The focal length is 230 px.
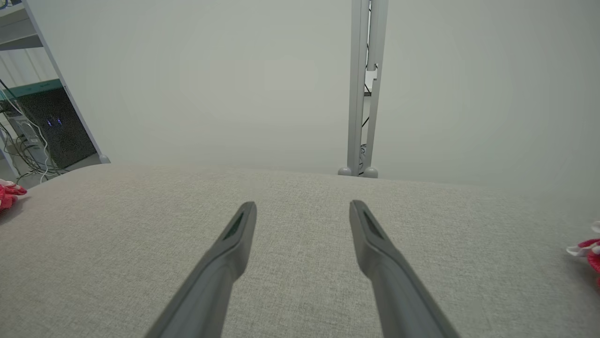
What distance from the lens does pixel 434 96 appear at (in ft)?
1.692

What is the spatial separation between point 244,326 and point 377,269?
134 mm

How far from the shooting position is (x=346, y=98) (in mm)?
570

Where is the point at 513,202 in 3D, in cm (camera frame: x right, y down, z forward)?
(27.4, 1.9, 28.8)

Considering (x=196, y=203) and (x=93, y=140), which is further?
(x=93, y=140)

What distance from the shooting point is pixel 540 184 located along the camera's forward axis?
1.763 feet

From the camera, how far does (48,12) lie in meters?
0.651

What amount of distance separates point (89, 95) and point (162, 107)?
0.307 meters

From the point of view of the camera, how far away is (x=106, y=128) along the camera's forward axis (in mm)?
838

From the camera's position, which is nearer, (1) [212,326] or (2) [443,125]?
(1) [212,326]

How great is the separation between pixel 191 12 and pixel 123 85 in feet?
1.156

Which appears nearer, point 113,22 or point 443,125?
point 443,125

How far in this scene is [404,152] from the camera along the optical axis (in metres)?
0.603

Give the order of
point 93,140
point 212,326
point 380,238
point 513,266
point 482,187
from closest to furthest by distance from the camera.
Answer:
point 212,326 < point 380,238 < point 513,266 < point 482,187 < point 93,140

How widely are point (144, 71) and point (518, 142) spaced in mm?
1004

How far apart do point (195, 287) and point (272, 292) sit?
0.452 feet

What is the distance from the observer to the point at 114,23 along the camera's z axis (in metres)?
0.621

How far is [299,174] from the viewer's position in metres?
0.386

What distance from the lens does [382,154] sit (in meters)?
0.626

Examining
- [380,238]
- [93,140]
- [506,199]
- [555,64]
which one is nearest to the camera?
[380,238]

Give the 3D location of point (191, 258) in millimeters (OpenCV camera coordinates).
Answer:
(-106, 70, 227)

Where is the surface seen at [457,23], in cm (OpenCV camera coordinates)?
(31.0, -32.1, 43.9)

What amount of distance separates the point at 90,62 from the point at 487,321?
108.2 cm
